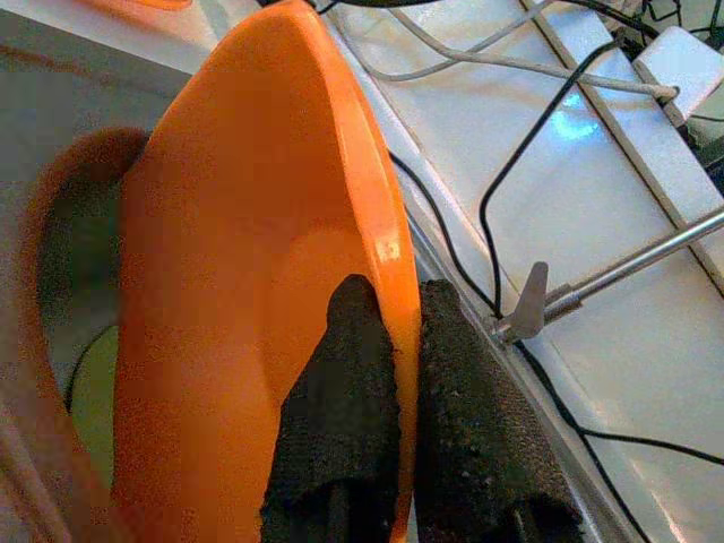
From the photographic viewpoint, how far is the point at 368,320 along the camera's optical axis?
0.245 feet

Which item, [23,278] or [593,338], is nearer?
[23,278]

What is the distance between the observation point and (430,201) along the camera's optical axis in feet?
1.58

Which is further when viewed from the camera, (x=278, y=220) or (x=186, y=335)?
(x=186, y=335)

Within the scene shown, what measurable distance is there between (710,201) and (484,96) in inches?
8.86

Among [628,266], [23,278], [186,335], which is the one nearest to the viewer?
[23,278]

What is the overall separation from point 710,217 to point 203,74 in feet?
1.37

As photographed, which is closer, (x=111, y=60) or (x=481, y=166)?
(x=111, y=60)

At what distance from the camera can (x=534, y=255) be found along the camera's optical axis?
0.47m

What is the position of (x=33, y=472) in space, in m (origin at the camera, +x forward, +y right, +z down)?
(0.088, -0.064, 0.040)

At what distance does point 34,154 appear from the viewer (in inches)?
5.12

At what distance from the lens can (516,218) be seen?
47.2 centimetres

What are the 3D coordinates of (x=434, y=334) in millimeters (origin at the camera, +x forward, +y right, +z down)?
(73, 12, 11)

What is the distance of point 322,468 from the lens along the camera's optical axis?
0.186 feet

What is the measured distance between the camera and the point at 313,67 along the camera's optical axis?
101mm

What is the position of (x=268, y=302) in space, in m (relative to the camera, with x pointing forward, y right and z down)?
(0.194, -0.040, 0.016)

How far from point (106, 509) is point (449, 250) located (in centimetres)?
41.4

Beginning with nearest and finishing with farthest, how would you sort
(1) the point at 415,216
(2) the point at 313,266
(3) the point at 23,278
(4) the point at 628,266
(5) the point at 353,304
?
(5) the point at 353,304
(3) the point at 23,278
(2) the point at 313,266
(4) the point at 628,266
(1) the point at 415,216

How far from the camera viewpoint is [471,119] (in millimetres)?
466

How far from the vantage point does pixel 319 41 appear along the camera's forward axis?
0.320 feet

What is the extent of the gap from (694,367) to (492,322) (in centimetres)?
20.5

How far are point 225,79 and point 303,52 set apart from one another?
0.160 ft

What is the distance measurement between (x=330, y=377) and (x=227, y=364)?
5.89 inches
